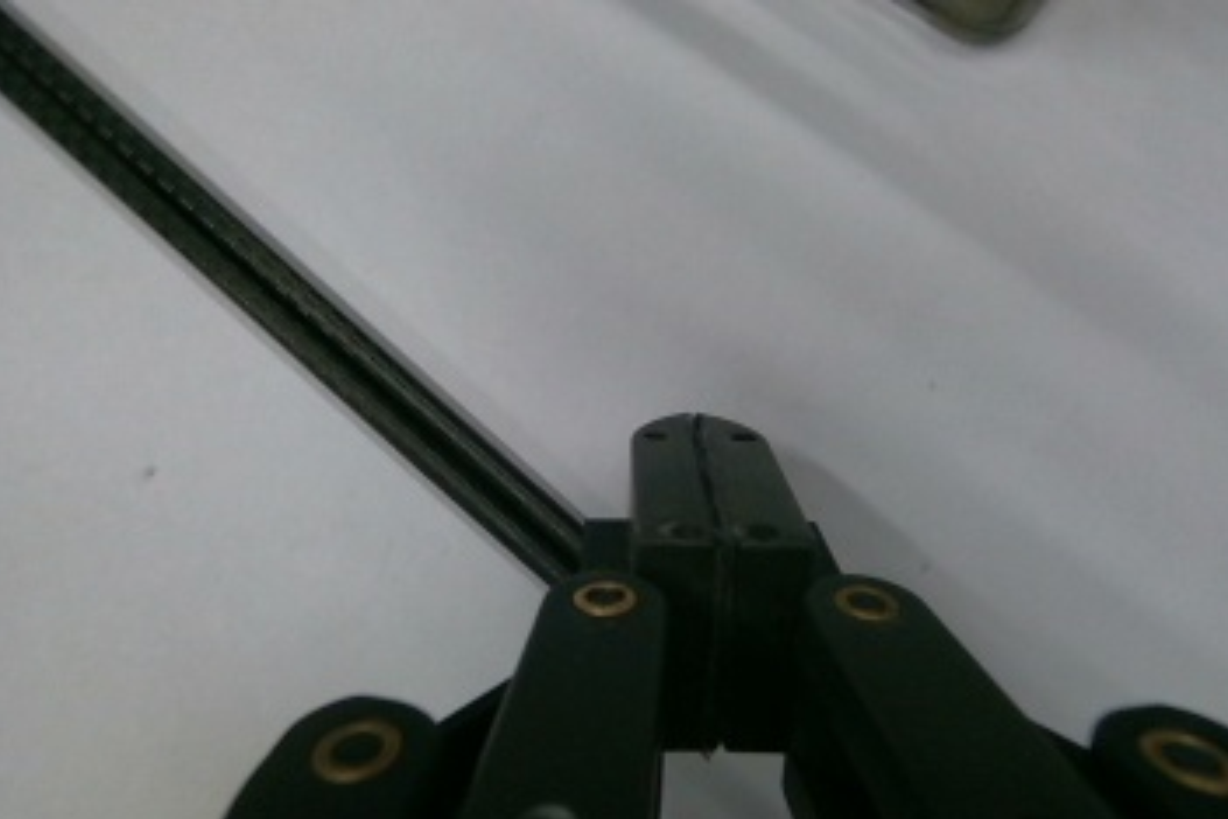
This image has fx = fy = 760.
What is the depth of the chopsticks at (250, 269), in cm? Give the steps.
Physical size ~ 1.0 cm
Edge pixels: (227, 296), (272, 246)
Apparent size = sqrt((272 - 227)**2 + (296 - 246)**2) = 67 px
Distance from the camera = focal length * physical size / apparent size = 760 * 1.0 / 67 = 11.3 cm
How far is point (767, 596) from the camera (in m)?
0.073
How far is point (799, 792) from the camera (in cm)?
7.3
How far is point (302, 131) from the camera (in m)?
0.125
